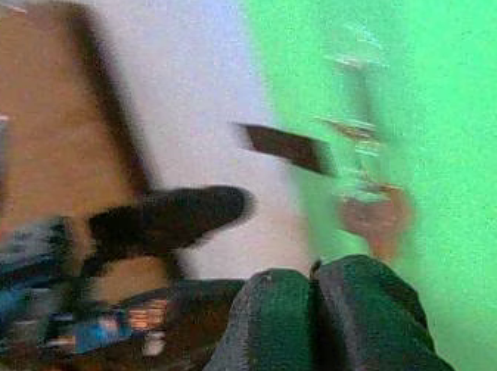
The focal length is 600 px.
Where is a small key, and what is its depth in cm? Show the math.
Location: (381, 221)
Endpoints: (360, 235), (403, 192)
Size in pixels = sqrt((403 - 360)^2 + (235 - 192)^2) = 61 px
Actual size: about 2.1 cm
Distance = focal length * actual size / size in pixels = 600 * 2.1 / 61 = 20.7 cm
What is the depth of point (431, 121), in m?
0.17
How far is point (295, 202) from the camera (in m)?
0.31
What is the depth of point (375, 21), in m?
0.18
